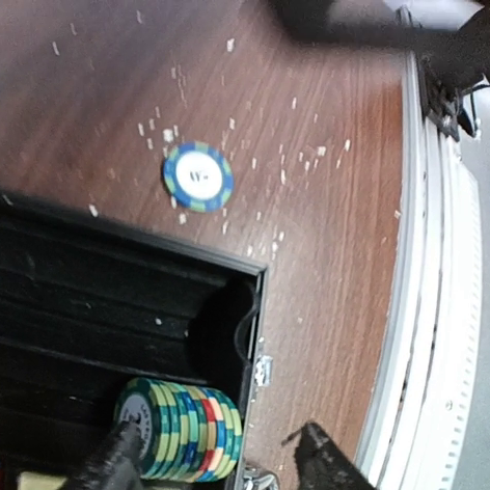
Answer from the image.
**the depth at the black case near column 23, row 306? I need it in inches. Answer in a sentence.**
From the viewpoint of this photo, the black case near column 23, row 306 is 5 inches away.

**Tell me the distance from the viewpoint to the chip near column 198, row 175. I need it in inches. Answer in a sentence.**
The camera's distance to the chip near column 198, row 175 comes out to 7 inches.

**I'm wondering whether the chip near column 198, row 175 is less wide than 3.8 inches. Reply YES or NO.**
YES

